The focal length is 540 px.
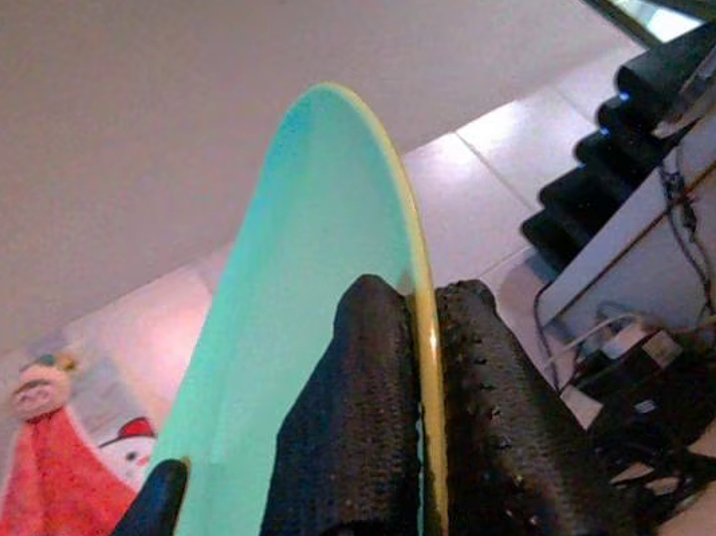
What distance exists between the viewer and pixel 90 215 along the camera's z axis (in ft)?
2.959

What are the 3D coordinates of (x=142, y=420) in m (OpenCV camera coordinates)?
(-0.281, 0.200, 0.721)

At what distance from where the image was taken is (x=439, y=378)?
0.072m

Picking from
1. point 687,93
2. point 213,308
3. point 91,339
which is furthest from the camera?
point 91,339

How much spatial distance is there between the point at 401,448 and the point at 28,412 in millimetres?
801

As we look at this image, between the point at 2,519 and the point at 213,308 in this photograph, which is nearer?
the point at 213,308

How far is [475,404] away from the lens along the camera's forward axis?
0.064m

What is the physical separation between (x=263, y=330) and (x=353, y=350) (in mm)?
141

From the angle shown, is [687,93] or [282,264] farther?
[687,93]

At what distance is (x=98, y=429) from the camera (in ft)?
2.314

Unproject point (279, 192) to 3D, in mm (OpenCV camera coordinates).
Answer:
(-29, -28, 204)

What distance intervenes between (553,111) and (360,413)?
1.134 metres

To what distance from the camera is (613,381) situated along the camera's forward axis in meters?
0.620

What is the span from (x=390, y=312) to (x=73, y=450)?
2.395 feet

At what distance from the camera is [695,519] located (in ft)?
1.373

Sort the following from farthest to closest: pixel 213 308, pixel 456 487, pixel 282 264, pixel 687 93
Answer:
pixel 687 93, pixel 213 308, pixel 282 264, pixel 456 487

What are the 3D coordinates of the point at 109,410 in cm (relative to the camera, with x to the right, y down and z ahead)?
(-32.7, 18.8, 72.7)

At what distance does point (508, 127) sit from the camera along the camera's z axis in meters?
1.041

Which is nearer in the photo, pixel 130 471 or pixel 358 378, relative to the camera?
pixel 358 378

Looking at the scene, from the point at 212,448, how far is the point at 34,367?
2.087ft

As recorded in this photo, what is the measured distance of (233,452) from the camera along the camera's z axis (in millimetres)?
217

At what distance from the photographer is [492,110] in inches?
41.70

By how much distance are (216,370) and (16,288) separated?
29.92 inches
